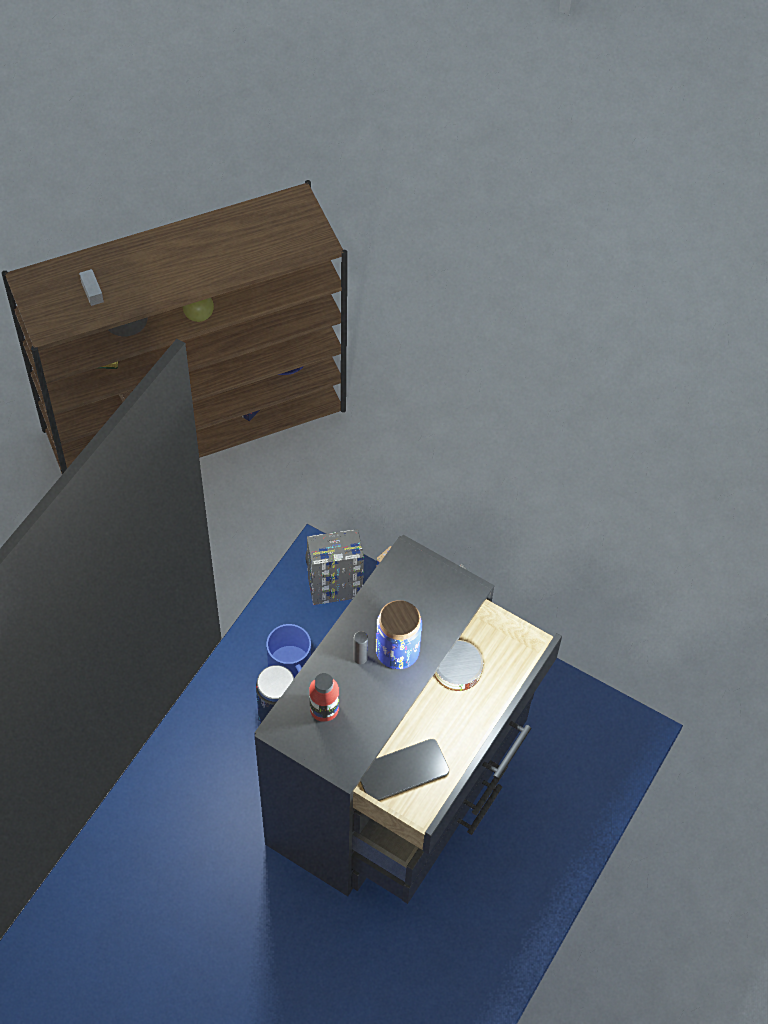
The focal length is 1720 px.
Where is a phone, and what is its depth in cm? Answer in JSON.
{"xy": [405, 770], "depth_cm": 286.8}
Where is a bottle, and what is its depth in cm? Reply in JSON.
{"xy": [324, 698], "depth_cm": 275.2}
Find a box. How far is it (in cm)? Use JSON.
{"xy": [335, 566], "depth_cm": 337.3}
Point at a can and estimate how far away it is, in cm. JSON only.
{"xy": [460, 667], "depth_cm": 294.0}
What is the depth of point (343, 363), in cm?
455.6
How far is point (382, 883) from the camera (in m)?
3.059
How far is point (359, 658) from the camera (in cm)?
285.3
